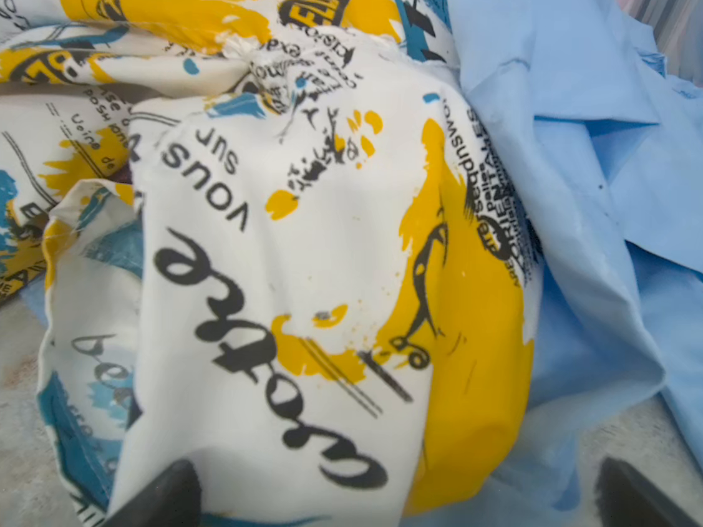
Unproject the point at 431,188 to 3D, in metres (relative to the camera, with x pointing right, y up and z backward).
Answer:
(0.021, 0.019, -0.109)

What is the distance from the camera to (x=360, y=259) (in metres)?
0.103

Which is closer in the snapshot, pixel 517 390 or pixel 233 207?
pixel 233 207

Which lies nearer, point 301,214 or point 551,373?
point 301,214

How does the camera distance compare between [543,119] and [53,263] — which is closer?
[543,119]

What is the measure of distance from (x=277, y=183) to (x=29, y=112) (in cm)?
10.9

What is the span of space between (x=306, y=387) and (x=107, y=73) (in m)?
0.114

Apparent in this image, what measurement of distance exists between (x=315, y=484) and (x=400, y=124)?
8.7cm

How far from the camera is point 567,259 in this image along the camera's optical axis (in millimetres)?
113

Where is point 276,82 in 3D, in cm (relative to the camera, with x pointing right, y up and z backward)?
(-2.1, 4.9, -12.3)

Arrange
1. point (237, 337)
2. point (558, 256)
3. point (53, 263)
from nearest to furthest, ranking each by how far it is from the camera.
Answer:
point (237, 337) < point (558, 256) < point (53, 263)

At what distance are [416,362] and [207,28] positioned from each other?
0.399 ft

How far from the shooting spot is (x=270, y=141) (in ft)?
0.353

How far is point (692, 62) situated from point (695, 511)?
1.142 ft

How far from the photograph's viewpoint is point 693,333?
181mm

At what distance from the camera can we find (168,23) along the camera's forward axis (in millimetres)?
146

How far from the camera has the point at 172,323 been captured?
0.301ft

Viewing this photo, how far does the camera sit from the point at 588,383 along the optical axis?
0.127m

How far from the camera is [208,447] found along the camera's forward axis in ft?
0.301

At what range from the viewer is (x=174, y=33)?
0.145m

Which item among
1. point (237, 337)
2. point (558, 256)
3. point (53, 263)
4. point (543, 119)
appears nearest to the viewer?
point (237, 337)

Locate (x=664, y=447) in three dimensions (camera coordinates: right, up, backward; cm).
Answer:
(13.1, -7.3, -16.5)

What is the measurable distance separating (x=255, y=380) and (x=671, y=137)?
0.835 ft
